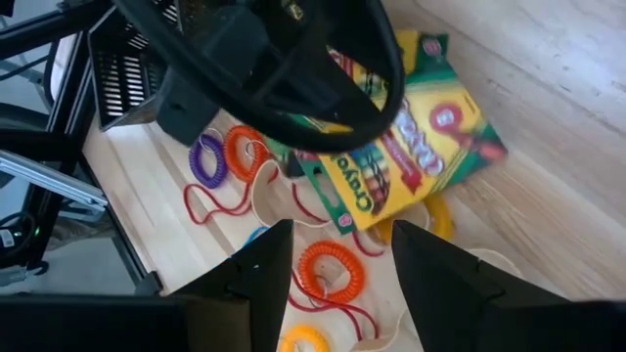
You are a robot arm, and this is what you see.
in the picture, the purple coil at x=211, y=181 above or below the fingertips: Above
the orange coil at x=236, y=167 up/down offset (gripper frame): 38 millimetres down
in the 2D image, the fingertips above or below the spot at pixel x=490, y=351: Above
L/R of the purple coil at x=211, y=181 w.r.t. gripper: Left
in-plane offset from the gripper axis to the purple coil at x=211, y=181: 111 millimetres to the left and 58 millimetres down
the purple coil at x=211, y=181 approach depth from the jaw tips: 195 millimetres
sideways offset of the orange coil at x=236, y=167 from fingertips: 81 millimetres to the left
